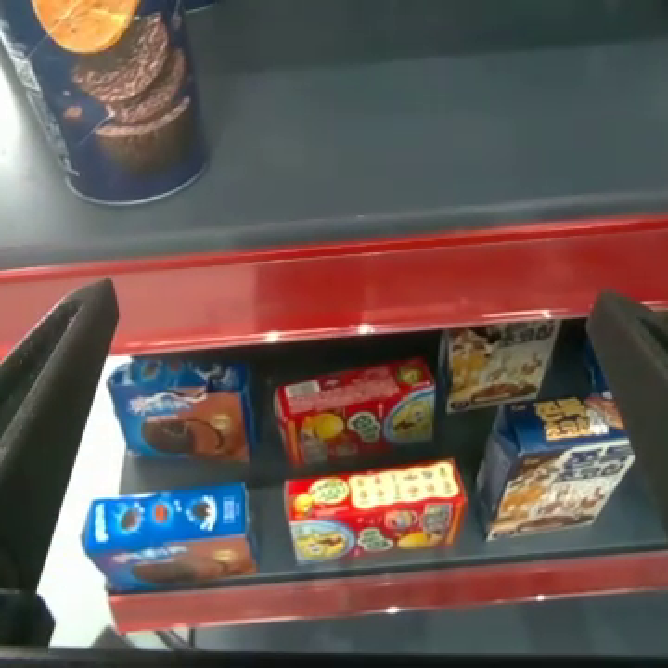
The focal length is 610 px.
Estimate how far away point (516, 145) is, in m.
0.268
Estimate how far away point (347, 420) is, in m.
0.570
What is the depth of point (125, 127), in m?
0.228
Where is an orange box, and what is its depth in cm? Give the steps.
Pixel: (372, 511)
Edges: (291, 522), (463, 500)
Span in pixels = √((463 - 291)² + (522 - 500)²) = 173 px
Real span ≈ 14.4 cm
Depth = focal length × real span / span in pixels = 610 × 14.4 / 173 = 50.8 cm
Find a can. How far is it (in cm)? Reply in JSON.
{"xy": [101, 56], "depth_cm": 20.7}
